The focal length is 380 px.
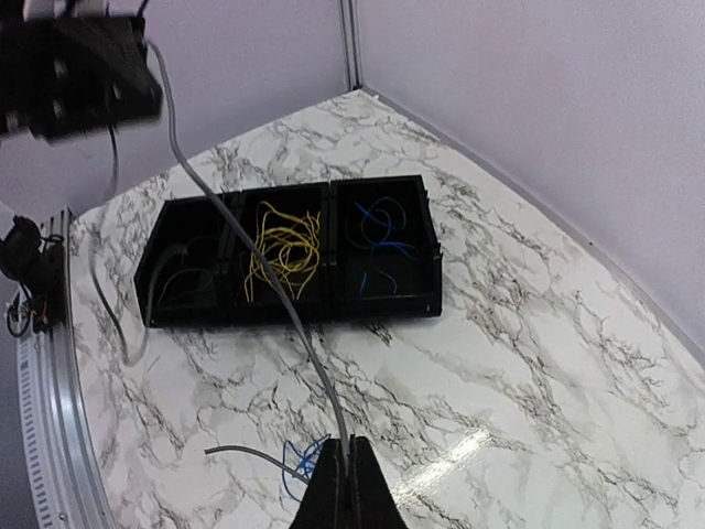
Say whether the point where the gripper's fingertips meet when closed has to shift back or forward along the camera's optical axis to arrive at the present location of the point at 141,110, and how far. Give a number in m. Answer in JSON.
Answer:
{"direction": "forward", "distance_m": 0.043}

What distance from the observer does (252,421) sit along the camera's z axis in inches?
14.84

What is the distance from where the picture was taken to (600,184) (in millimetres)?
439

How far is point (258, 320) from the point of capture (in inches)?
16.77

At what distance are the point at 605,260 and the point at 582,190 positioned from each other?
0.356 ft

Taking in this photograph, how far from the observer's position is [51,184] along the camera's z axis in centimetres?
62.0

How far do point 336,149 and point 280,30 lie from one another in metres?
0.312

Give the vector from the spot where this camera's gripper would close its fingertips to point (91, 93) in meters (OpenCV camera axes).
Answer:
(-0.126, -0.135, 0.053)

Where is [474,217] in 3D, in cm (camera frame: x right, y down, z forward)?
(19.2, -6.4, 53.4)

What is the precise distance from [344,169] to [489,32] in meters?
0.330

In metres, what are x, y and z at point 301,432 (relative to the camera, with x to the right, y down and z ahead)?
(-0.044, 0.178, 0.367)

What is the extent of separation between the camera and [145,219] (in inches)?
23.89

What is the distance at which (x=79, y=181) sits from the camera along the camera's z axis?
65.8cm

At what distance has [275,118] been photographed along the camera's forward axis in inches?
32.99

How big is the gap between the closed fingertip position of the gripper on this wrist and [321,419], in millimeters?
303

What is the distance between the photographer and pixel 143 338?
17.86 inches

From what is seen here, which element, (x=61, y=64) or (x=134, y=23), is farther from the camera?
(x=134, y=23)

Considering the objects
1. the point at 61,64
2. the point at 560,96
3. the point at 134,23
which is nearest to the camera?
the point at 61,64

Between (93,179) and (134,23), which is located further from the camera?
(93,179)

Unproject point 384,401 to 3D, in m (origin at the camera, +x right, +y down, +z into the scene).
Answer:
(0.044, 0.147, 0.381)

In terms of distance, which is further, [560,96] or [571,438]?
[560,96]

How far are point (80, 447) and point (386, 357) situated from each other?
15.80 inches

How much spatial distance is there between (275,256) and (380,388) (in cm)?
21.1

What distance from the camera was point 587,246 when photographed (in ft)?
1.578

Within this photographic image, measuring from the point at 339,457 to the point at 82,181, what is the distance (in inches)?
32.63

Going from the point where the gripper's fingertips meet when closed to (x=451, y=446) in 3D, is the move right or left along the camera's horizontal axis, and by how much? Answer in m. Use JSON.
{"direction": "right", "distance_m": 0.107}

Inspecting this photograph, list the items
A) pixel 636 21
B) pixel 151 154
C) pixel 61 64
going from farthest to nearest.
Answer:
pixel 151 154
pixel 636 21
pixel 61 64
